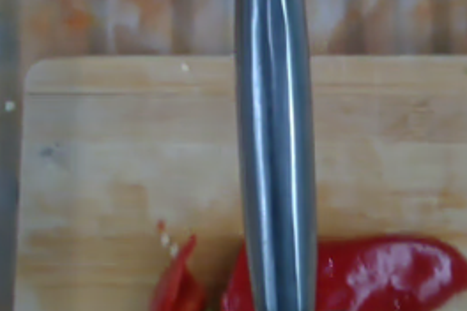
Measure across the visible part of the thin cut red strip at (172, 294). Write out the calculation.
True size ≈ 2.2 cm
Endpoints: (154, 292), (206, 299)
Apparent size = sqrt((206 - 154)^2 + (299 - 292)^2) = 52 px
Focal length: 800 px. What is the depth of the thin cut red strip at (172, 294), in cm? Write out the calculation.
Depth = focal length * true size / apparent size = 800 * 2.2 / 52 = 33.8 cm
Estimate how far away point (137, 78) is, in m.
0.353
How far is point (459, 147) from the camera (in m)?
0.347
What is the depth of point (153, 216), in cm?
34.5
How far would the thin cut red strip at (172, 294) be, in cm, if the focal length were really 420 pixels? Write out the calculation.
Depth = focal length * true size / apparent size = 420 * 2.2 / 52 = 17.8 cm
